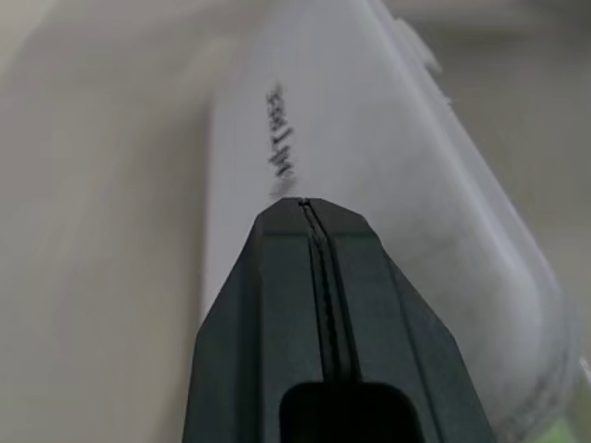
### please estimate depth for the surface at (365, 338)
6 cm

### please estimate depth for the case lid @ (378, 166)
12 cm

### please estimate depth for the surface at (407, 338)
7 cm

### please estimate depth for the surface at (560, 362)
9 cm

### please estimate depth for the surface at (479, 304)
9 cm

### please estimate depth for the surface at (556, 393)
9 cm

